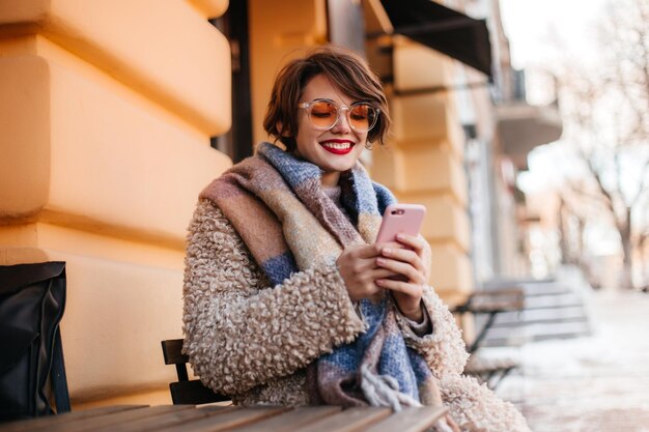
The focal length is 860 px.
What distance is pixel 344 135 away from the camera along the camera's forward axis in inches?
85.5

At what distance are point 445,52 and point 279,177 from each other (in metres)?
5.01

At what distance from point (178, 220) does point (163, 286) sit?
282 mm

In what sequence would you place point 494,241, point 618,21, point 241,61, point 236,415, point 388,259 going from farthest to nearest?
point 494,241
point 618,21
point 241,61
point 388,259
point 236,415

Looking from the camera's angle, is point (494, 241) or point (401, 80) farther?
point (494, 241)

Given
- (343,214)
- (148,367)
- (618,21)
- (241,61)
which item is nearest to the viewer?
(343,214)

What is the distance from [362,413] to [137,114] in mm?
1355

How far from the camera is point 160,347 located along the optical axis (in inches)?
102

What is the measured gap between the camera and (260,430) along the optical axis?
4.36 feet

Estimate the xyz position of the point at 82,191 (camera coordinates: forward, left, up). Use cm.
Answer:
(214, 60, 6)

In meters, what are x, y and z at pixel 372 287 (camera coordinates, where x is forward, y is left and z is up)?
(1.78, -0.10, -0.15)

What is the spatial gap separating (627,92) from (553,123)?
15.7 feet

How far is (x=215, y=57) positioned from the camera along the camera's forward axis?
3.25 meters

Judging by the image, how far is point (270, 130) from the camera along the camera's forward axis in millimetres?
2346

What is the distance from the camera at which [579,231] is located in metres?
35.7

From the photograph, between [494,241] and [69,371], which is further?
[494,241]

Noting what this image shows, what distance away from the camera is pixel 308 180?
2031mm

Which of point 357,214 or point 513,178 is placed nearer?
point 357,214

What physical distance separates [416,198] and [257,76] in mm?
3237

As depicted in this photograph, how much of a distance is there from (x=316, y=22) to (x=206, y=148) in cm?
212

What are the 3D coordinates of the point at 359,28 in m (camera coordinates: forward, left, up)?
(5.69, -0.23, 1.24)

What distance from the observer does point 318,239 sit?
1927 millimetres

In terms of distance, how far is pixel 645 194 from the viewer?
24828 millimetres
